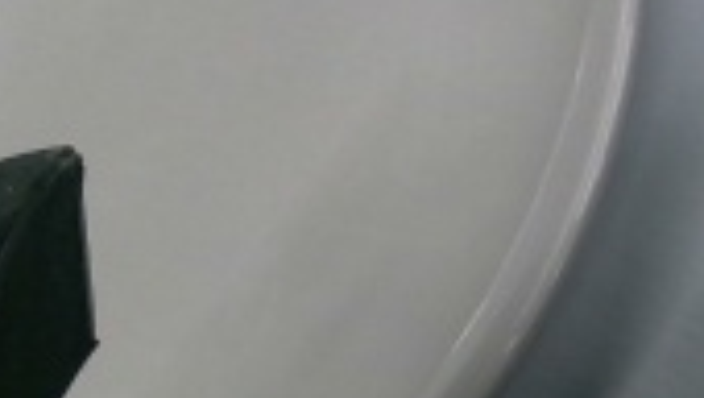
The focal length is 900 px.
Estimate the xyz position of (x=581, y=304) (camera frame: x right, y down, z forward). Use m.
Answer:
(0.033, 0.015, 0.129)

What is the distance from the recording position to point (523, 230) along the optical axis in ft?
0.426

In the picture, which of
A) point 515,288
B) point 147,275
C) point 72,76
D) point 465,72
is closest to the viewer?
point 515,288

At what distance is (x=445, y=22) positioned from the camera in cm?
15.5

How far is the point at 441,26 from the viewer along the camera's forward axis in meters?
0.155

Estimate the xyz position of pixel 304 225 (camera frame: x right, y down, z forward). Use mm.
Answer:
(-8, 5, 160)

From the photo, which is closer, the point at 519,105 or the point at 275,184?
the point at 519,105

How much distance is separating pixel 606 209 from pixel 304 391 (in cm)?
5.7

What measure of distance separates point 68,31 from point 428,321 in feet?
0.411

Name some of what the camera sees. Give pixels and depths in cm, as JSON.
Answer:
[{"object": "plate", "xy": [275, 130], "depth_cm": 17.0}]

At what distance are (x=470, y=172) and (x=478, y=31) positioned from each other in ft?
0.082

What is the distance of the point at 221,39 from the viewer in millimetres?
185

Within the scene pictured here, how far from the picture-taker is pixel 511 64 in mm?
145

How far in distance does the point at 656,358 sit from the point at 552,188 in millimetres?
27

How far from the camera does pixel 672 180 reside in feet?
0.417

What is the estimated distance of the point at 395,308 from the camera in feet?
0.475

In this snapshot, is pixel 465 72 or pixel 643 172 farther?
pixel 465 72

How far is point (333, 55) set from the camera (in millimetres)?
167
